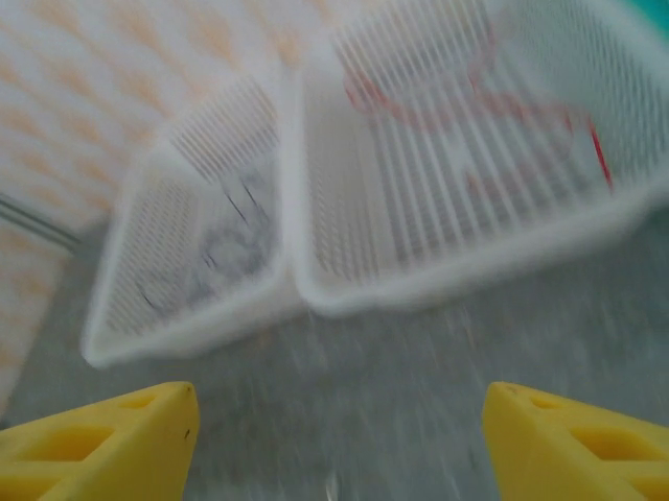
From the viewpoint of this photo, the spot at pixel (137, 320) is 457 millimetres away.
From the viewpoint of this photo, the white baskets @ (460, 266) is 235 millimetres away.
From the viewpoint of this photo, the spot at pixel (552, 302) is 297 millimetres away.
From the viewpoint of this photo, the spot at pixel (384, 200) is 424 millimetres away.
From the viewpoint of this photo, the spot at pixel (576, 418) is 73 millimetres away.
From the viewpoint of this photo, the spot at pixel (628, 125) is 274 millimetres away.
